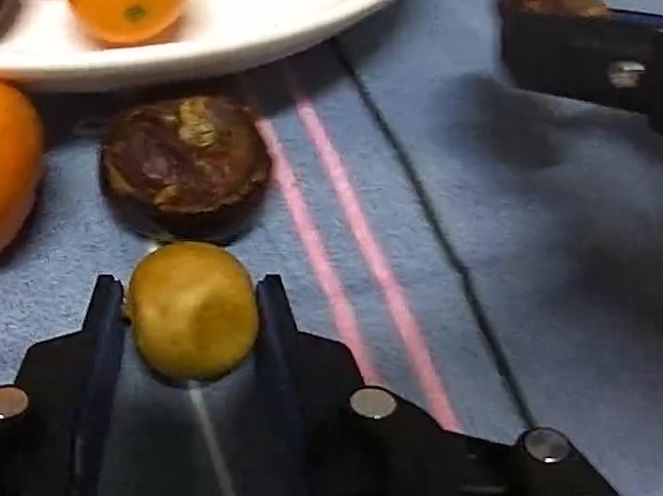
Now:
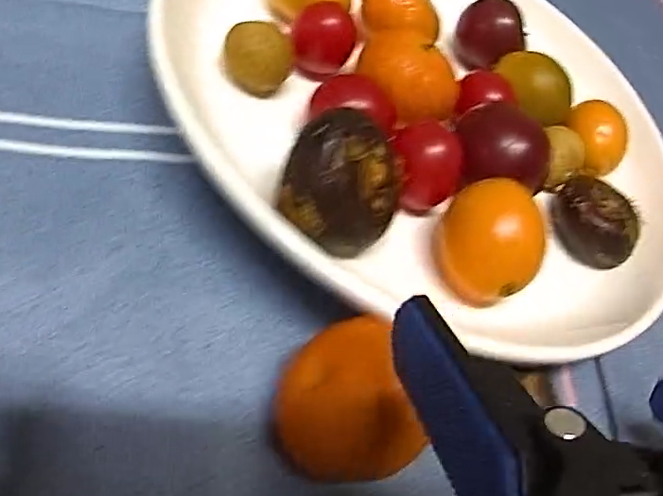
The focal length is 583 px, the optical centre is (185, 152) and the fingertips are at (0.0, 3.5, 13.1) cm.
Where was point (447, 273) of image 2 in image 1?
[83, 28]
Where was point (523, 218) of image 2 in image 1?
out of view
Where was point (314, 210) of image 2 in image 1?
out of view
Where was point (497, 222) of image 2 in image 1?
out of view
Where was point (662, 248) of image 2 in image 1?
out of view
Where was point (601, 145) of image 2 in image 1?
out of view
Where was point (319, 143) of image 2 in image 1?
out of view
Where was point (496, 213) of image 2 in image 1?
out of view
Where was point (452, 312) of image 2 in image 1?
[86, 59]
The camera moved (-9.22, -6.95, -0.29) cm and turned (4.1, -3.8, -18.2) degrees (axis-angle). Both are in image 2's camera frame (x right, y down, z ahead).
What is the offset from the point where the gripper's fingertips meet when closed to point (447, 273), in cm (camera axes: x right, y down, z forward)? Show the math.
In image 1: (83, 28)
Lens distortion: too large to triangulate
Depth ≈ 17.1 cm
Right of the camera ≈ 8.4 cm
Down from the camera ≈ 3.9 cm
Offset = (right, down, depth) − fingertips = (8.4, 3.9, 17.1) − (0.0, 3.5, 13.1) = (8.4, 0.4, 4.0) cm
Between the fingers? no
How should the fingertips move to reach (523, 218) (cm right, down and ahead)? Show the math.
In image 1: out of view, so can't triangulate
Depth ≈ 15.7 cm
Right of the camera ≈ 10.4 cm
Down from the camera ≈ 2.1 cm
Offset = (right, down, depth) − fingertips = (10.4, 2.1, 15.7) − (0.0, 3.5, 13.1) = (10.4, -1.4, 2.6) cm
Between the fingers? no
